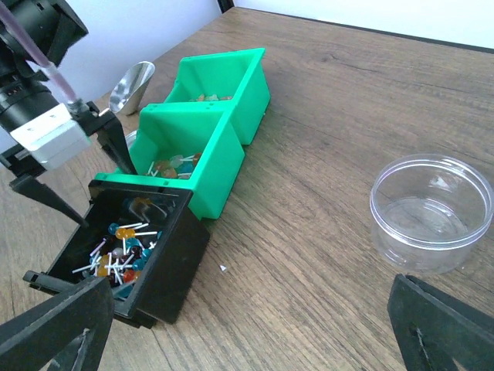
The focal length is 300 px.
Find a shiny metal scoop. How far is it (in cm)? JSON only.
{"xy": [129, 100], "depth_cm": 53.4}
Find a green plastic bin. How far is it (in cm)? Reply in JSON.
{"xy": [232, 73], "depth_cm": 45.4}
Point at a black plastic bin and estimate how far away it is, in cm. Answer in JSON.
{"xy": [158, 294], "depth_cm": 26.6}
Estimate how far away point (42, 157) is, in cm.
24.1
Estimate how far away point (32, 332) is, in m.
0.06
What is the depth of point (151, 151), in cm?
44.9
